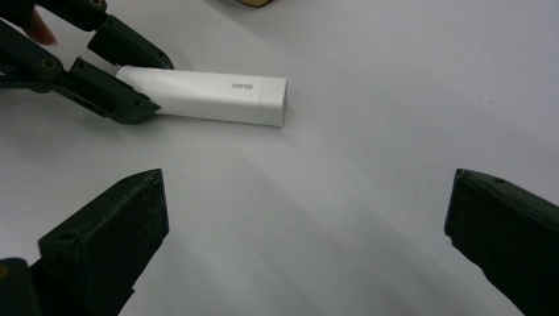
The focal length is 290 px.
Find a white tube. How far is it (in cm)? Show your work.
Position in the image: (243, 99)
Endpoints: (139, 91), (283, 102)
Apparent span = √((283 − 139)² + (102 − 91)²) = 144 px
Real span ≈ 7.5 cm
Depth = focal length × real span ÷ apparent span = 290 × 7.5 ÷ 144 = 15.1 cm
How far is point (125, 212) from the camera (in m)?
0.068
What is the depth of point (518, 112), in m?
0.152
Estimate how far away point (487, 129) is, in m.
0.148
